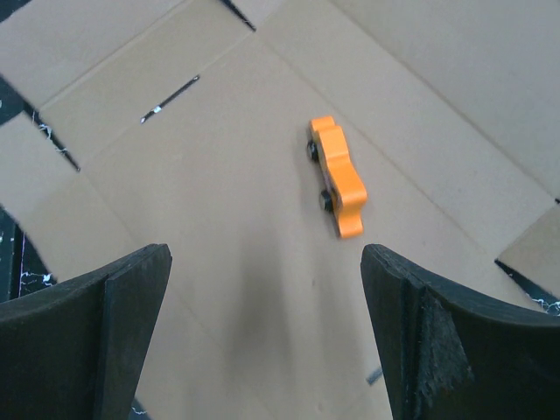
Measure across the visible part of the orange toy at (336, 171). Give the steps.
True size ≈ 8.6 cm
Endpoints: (323, 117), (353, 235)
Size in the image = √((353 - 323)² + (235 - 117)²) = 122 px
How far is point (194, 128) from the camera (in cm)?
27.1
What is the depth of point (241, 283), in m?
0.241
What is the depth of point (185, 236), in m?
0.251
